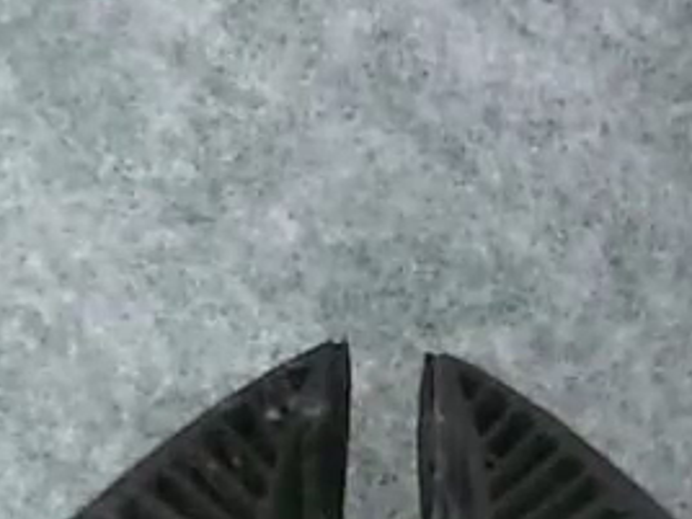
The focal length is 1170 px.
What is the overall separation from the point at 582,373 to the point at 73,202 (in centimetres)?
9.3

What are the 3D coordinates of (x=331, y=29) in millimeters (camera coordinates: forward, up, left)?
(204, 40, 3)

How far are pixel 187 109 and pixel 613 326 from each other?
0.277 feet

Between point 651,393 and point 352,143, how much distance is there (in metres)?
0.07

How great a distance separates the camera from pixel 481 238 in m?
0.21

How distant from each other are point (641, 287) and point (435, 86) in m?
0.05

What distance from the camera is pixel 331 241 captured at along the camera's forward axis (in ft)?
0.67

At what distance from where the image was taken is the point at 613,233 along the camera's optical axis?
209 millimetres

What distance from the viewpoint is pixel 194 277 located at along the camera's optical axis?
0.20 metres

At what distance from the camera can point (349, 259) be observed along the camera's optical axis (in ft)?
0.67

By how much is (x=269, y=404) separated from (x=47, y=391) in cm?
8.2

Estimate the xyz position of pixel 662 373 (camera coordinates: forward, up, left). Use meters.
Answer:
(0.210, -0.021, -0.057)

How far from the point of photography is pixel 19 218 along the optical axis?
0.646 ft

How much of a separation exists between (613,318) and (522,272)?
19 millimetres

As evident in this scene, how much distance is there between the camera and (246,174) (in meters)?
0.20

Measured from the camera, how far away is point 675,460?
8.25 inches

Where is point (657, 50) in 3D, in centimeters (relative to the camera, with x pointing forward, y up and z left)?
(21.1, 3.8, -5.7)

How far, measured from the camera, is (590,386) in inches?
8.21
